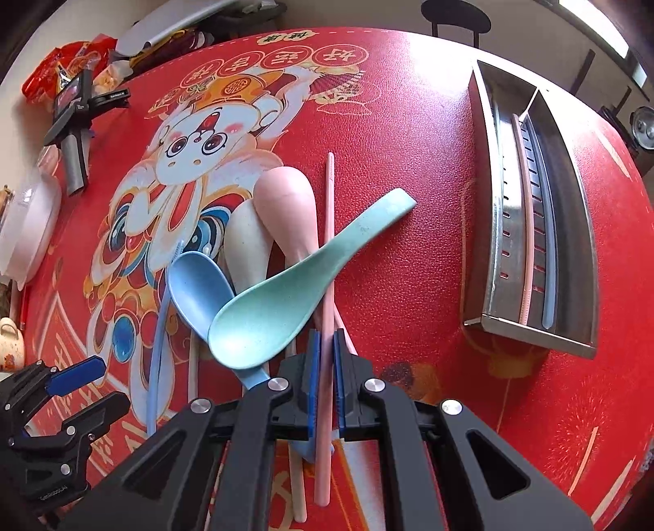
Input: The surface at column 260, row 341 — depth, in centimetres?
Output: ~12.1 centimetres
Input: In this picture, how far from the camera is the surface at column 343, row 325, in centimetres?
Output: ~13.6 centimetres
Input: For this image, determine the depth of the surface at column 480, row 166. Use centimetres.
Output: ~14.9 centimetres
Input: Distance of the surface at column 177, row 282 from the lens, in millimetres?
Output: ~137 millimetres
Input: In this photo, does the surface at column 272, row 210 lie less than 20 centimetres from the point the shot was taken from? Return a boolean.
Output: true
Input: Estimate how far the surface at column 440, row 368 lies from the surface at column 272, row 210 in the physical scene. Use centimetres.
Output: ~13.5 centimetres
